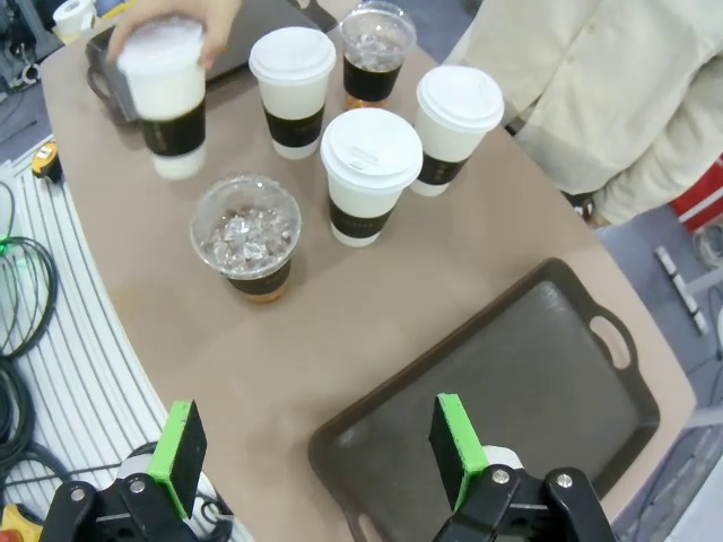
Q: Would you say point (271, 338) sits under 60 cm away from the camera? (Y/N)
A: Y
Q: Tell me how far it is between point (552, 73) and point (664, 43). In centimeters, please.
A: 18.0 cm
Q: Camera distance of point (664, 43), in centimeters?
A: 33.3 cm
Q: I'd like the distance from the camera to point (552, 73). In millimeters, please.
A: 486 mm
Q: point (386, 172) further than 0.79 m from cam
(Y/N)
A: N
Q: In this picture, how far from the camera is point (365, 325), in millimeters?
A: 456 mm
